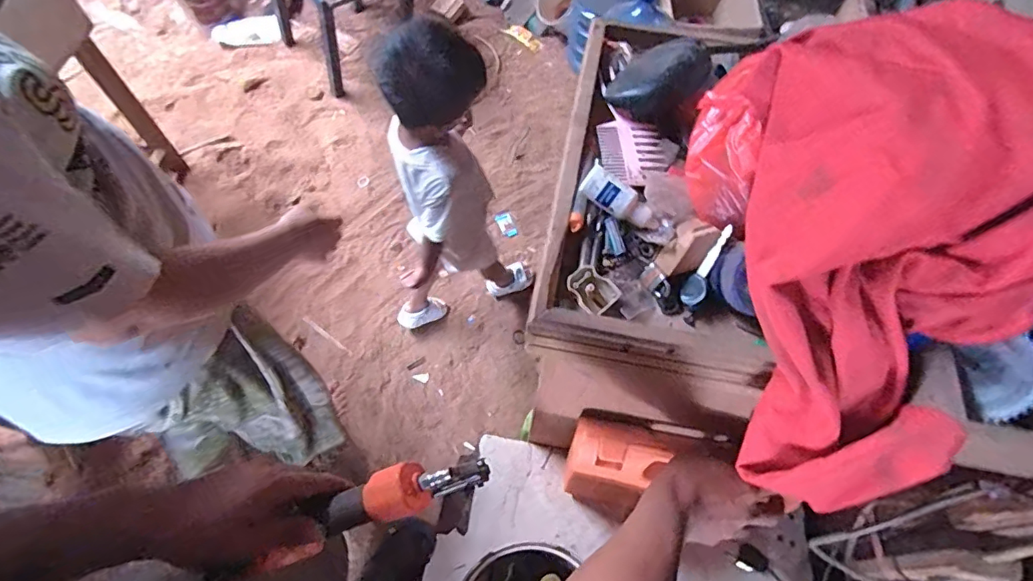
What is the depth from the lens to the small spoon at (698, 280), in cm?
46.2
